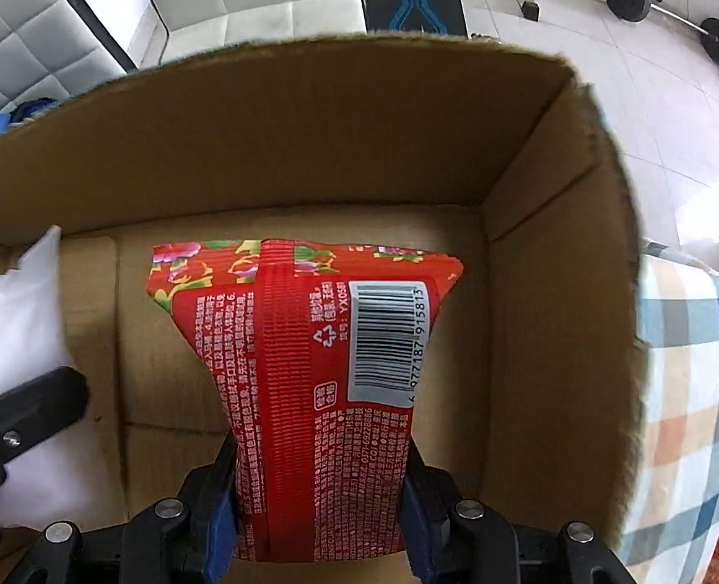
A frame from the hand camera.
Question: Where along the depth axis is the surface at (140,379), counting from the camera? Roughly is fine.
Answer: Around 197 mm.

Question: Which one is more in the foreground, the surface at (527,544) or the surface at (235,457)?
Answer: It's the surface at (527,544).

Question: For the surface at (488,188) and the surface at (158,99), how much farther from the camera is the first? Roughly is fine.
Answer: About 71 mm further away.

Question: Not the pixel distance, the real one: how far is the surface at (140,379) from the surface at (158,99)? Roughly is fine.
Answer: Roughly 161 mm in a straight line.

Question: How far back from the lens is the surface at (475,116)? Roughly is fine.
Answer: The camera is 126 mm from the surface at (475,116).

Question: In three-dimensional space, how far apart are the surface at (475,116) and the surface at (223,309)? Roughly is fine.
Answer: Roughly 109 mm in a straight line.

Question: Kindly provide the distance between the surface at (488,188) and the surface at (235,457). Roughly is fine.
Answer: Estimated: 161 mm.

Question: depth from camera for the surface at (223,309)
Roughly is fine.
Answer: Around 81 mm.

